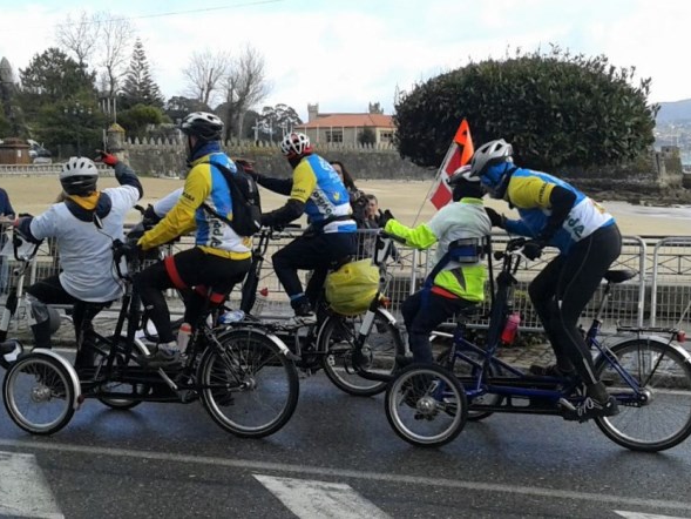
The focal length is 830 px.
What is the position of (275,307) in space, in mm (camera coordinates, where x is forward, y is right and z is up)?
(8517, -720, -486)

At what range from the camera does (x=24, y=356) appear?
572 centimetres

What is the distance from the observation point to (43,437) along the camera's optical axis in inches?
222

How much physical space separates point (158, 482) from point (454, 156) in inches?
245

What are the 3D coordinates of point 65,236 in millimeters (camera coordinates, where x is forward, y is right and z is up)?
(5748, -1938, 158)

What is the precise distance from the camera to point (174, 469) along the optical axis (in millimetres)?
5073

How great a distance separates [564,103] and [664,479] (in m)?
8.27

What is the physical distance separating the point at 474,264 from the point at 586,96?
25.3 ft

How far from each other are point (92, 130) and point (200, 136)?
73469 mm

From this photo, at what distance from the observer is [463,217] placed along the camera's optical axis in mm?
5496

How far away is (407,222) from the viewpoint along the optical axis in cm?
3152

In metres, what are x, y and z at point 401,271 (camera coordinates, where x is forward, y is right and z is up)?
(8.65, 0.58, -0.13)

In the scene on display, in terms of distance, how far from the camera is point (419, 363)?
549 centimetres

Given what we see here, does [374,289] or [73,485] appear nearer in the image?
[73,485]

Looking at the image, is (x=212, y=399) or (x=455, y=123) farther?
(x=455, y=123)

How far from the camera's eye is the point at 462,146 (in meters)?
9.95

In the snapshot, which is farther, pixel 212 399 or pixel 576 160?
pixel 576 160

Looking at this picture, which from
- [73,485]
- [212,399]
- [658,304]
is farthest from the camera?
[658,304]

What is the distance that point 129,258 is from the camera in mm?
5651

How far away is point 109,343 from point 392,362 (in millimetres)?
2474

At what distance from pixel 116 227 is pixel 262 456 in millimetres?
1919

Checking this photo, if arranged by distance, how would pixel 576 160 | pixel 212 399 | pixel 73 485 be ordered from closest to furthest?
pixel 73 485, pixel 212 399, pixel 576 160

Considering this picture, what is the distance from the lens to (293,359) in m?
5.50
